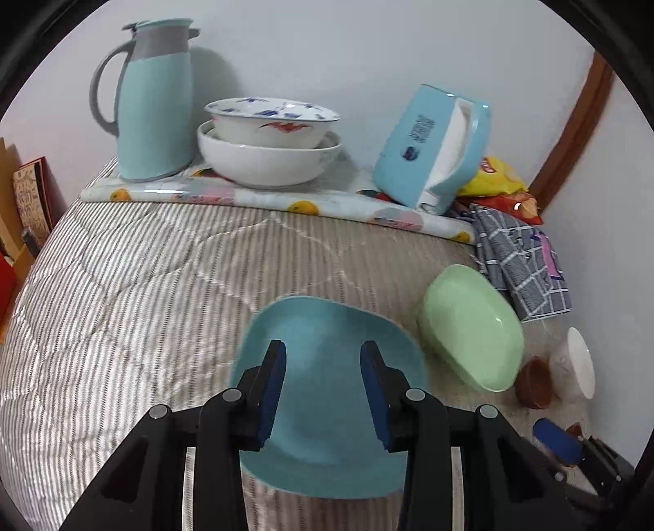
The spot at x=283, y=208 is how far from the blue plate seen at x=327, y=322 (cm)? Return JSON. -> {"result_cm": 15.6}
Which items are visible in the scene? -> Pitchers, bowls, a plate, a dish, cups, snack packets and cloths.
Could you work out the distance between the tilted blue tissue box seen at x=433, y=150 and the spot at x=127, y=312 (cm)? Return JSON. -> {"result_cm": 40.5}
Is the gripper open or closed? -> The gripper is open.
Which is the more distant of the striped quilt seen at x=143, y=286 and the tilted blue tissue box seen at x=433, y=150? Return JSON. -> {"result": "tilted blue tissue box"}
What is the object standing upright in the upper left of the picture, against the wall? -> It is a pitcher with a handle.
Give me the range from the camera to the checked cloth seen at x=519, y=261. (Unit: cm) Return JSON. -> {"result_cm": 27.8}
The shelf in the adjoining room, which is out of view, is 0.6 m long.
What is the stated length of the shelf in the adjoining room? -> 0.6 m
